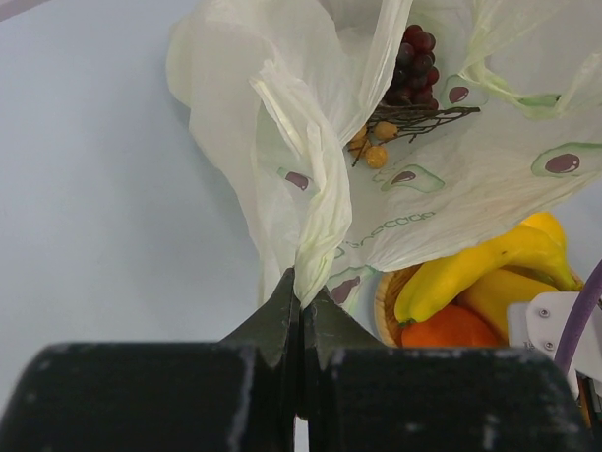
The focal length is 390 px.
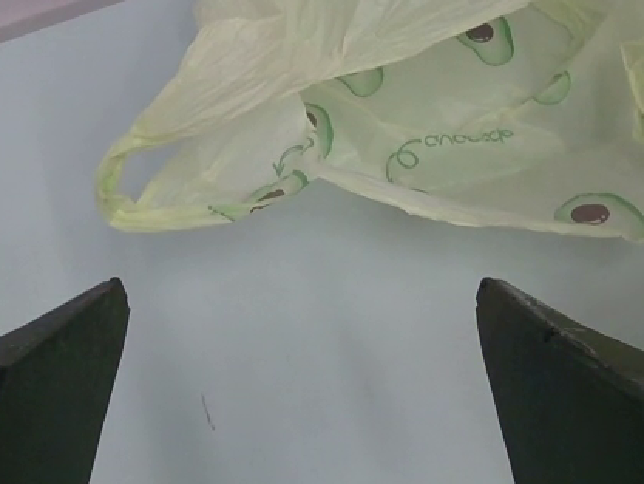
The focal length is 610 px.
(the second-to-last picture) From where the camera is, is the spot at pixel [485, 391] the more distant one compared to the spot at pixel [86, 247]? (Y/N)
N
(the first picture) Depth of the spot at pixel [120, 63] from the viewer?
416 millimetres
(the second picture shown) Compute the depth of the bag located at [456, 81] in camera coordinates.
488 millimetres
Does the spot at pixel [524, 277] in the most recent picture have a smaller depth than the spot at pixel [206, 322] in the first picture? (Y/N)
N
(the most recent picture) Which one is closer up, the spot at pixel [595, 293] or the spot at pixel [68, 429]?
the spot at pixel [68, 429]
